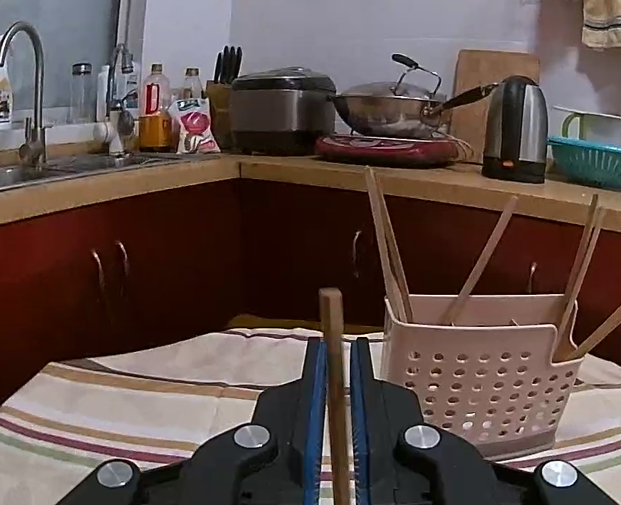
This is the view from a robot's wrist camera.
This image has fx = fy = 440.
Question: How far off is the pale pink perforated utensil basket at (481, 379) from the surface at (478, 209)?
Answer: 49.0 centimeters

Question: depth from camera for the surface at (608, 99)
Answer: 99.3 centimeters

Question: Where along the depth axis is the table at (68, 425), counting from the camera?
Answer: 37.6 centimeters

Question: Kindly provide the distance between the kettle at (517, 129) and the table at (68, 425).
Answer: 90.9 centimeters

Question: Need to know the nearer one: the kettle at (517, 129) or the pale pink perforated utensil basket at (481, 379).
Answer: the pale pink perforated utensil basket

Question: From the camera, how far is the surface at (478, 209)?
Answer: 74.8 centimeters

